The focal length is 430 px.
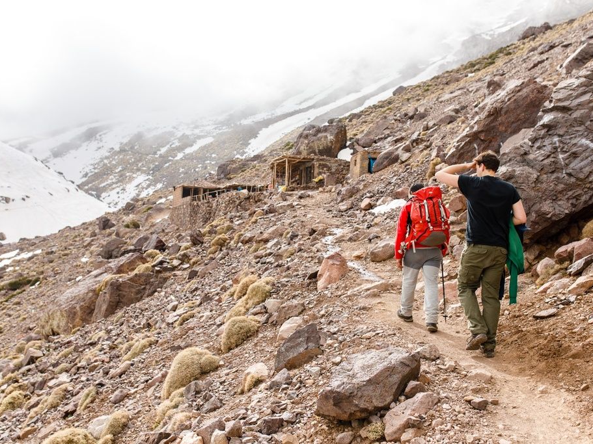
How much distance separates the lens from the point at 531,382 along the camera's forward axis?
468cm

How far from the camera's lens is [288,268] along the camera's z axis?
12.2 meters

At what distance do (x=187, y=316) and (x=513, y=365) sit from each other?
9972 mm

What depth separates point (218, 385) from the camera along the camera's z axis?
24.9 ft

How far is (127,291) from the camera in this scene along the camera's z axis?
18.2 meters

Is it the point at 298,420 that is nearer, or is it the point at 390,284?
the point at 298,420

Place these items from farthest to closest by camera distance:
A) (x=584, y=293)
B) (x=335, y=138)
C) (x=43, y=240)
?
(x=43, y=240) → (x=335, y=138) → (x=584, y=293)

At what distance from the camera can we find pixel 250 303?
10762 millimetres

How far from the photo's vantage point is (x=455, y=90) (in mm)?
42644

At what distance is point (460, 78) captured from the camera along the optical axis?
53674mm

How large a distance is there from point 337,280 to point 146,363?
5588 mm

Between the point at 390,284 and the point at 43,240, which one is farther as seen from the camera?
the point at 43,240

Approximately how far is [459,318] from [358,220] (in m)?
9.73

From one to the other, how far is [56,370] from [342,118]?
60.7 meters

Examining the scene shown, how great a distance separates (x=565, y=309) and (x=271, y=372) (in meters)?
4.37

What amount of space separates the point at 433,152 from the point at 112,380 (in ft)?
52.5

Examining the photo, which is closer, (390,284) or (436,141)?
(390,284)

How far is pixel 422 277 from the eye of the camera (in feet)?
31.3

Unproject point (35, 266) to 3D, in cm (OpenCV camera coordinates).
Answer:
(-2406, 408, 3998)

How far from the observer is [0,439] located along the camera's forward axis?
11203mm

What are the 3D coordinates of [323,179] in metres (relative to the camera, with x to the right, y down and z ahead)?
(1.93, -2.98, 29.96)

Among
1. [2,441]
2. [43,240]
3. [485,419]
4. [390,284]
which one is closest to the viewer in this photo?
[485,419]

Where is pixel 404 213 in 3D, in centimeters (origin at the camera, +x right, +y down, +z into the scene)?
(171, -13, 669)
